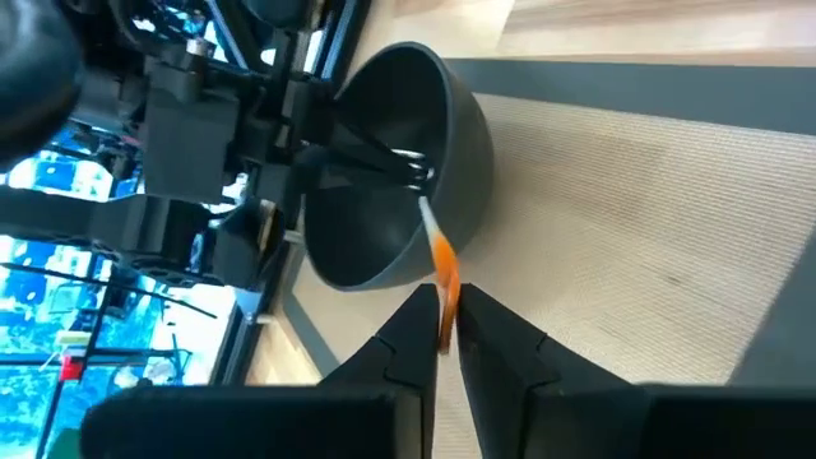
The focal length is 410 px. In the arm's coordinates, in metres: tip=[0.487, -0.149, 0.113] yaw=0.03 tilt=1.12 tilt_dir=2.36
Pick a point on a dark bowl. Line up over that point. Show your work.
Dark bowl: at (406, 100)
Going straight down, the gripper lands at: (665, 335)
Error right in the picture ≈ -0.109 m
Error up in the picture ≈ 0.165 m
Picture right, in the arm's axes = (cos(yaw), sin(yaw)) = (cos(0.03), sin(0.03)) = (1.000, 0.030)
Picture up, in the arm's axes = (-sin(yaw), cos(yaw)) = (-0.030, 1.000)
Move = error right × picture right + error up × picture up = -0.109 × (1.000, 0.030) + 0.165 × (-0.030, 1.000) = (-0.114, 0.162) m
New position = tip + move = (0.487, -0.149) + (-0.114, 0.162) = (0.373, 0.013) m
Distance to move = √((-0.114)² + 0.162²) = 0.198 m
Lined up already (within 0.02 m)? 0.198 ≥ 0.02, so no
